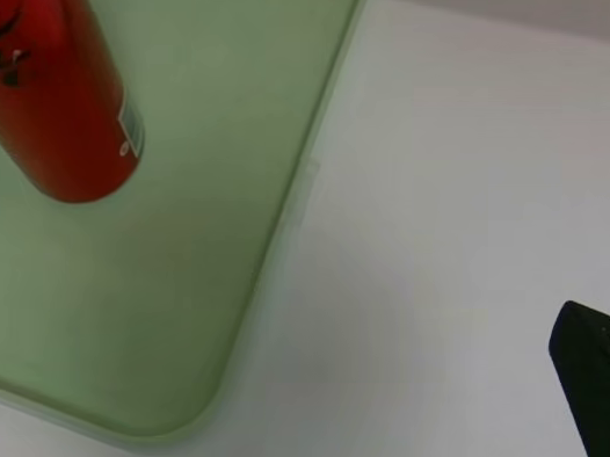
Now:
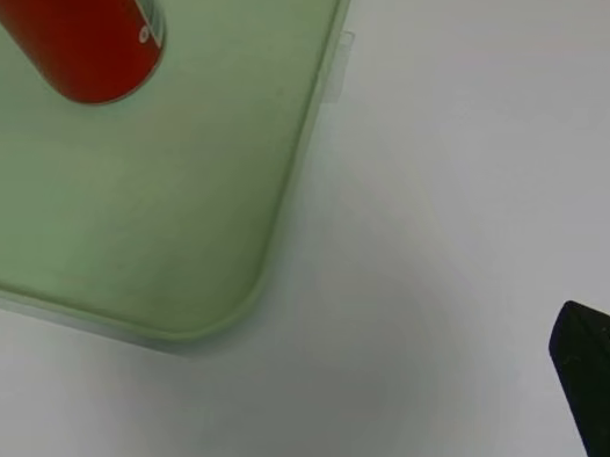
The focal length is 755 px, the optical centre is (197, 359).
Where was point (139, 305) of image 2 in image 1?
[102, 402]
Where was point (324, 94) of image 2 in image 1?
[289, 217]
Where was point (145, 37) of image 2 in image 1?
[125, 151]
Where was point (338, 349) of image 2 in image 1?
out of view
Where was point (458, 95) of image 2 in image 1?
[411, 232]
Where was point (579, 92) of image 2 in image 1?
[518, 242]
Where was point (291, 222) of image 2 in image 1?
[251, 335]
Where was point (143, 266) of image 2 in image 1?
[108, 364]
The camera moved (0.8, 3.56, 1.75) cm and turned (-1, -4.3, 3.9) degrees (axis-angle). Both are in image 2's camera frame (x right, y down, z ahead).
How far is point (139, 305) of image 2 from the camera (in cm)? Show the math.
In image 1: (102, 402)
Lens distortion: small
With the camera's turn undone = (102, 402) rotated by (1, 4.3, -3.9) degrees = (162, 393)
Parallax in y = 393 − 305 = 88 px
Pixels from centre = 393 − 359 = 34 px
Depth = (focal length × move down − pixels from centre × move ahead) / parallax = (755 × 3.56 − 34 × 1.75) / 88 = (2687.8 − 59.5) / 88 = 2628.3 / 88 = 29.9 cm
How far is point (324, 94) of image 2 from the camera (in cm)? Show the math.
In image 1: (289, 217)
Lens distortion: small
With the camera's turn undone = (289, 217) rotated by (1, 4.3, -3.9) degrees = (337, 194)
Parallax in y = 194 − 94 = 100 px
Pixels from centre = 194 − 359 = -165 px
Depth = (focal length × move down − pixels from centre × move ahead) / parallax = (755 × 3.56 − (-165) × 1.75) / 100 = (2687.8 − (-288.75)) / 100 = 2976.55 / 100 = 29.8 cm
